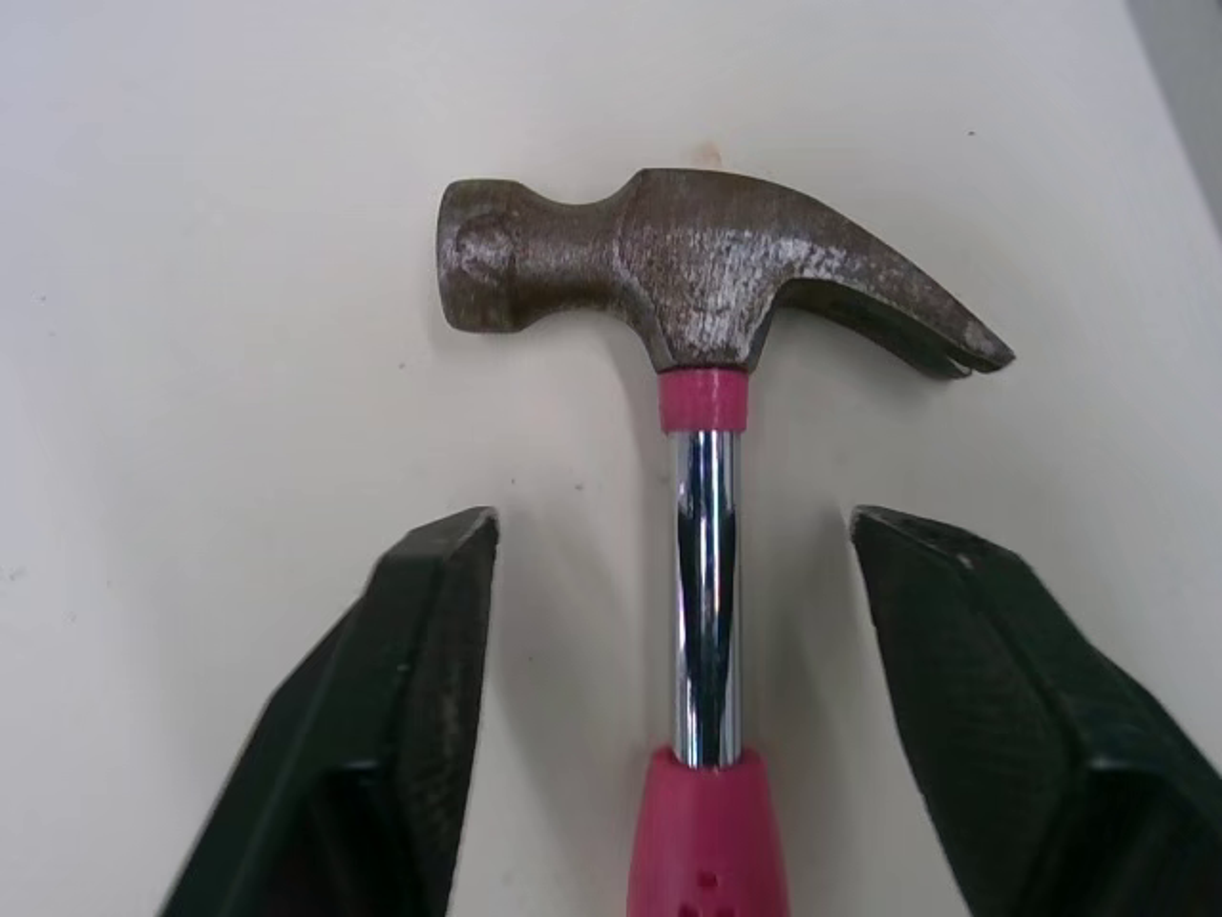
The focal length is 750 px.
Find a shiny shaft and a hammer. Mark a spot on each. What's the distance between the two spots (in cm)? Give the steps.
Shiny shaft: at (707, 457), depth: about 10.4 cm
Hammer: at (690, 253), depth: about 10.0 cm
Offset in the image plane: about 2.7 cm
Depth offset = 10.4 - 10.0 = 0.4 cm
Total distance = sqrt(offset in the image plane^2 + depth offset^2) = sqrt(2.7^2 + 0.4^2) = 2.7 cm
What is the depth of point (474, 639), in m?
0.094
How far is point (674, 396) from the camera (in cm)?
10.3
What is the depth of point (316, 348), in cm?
11.5
